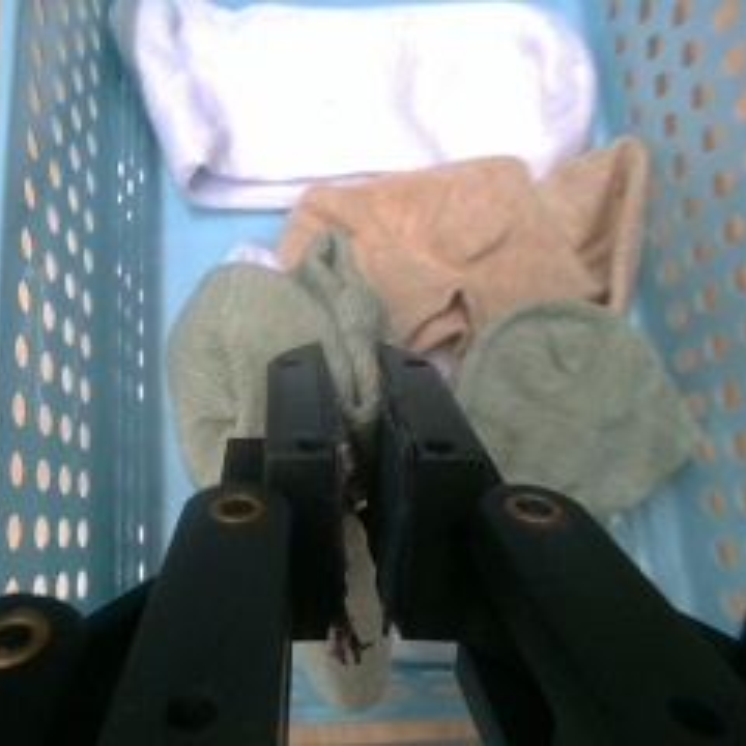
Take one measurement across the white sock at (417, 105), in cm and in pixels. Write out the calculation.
Physical size ~ 16.6 cm
Edges: (147, 105), (595, 105)
Size in pixels = 595 - 147 = 448 px
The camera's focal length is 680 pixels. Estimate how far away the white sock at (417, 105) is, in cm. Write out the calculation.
Depth = focal length * physical size / size in pixels = 680 * 16.6 / 448 = 25.2 cm
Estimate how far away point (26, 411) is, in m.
0.173
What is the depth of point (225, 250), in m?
0.249
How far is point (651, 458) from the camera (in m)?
0.203
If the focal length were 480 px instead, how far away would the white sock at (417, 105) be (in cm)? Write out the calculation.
Depth = focal length * physical size / size in pixels = 480 * 16.6 / 448 = 17.8 cm
